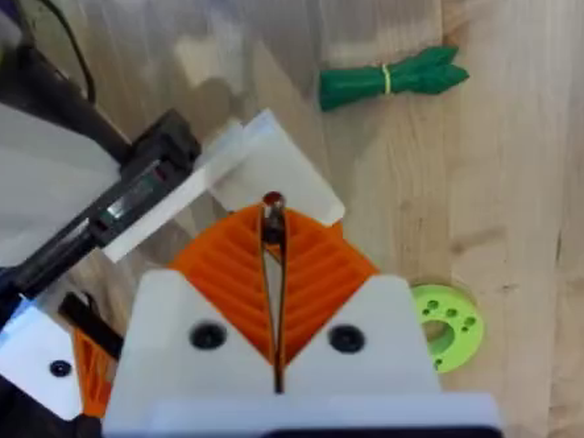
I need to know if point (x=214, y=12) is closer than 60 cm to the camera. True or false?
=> true
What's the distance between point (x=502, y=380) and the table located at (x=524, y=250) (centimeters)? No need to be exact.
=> about 14 cm
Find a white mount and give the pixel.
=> (x=277, y=153)
